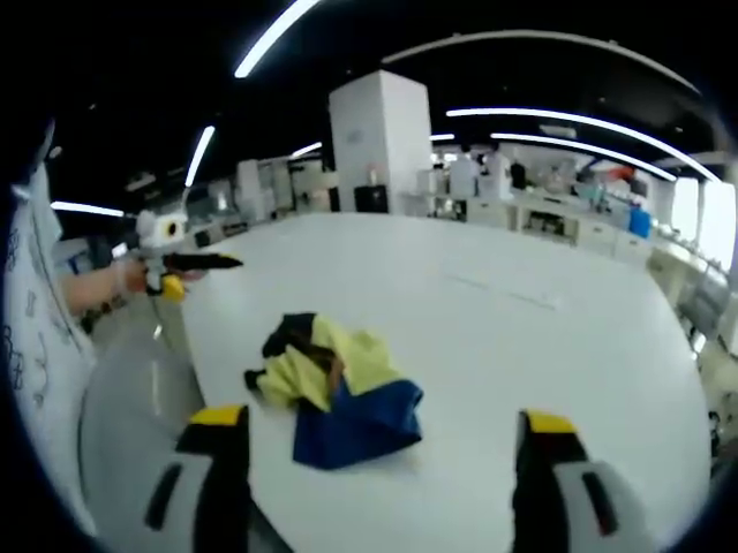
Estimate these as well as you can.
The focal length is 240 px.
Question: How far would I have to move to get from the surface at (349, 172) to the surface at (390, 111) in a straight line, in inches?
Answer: About 40.8 in.

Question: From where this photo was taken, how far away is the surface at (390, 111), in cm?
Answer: About 233.0 cm.

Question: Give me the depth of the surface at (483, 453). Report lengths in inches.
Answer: About 8.0 in.

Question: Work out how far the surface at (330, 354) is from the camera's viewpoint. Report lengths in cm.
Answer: About 31.1 cm.

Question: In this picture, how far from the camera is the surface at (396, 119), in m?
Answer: About 2.427 m.

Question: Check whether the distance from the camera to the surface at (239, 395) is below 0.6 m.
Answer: Yep.

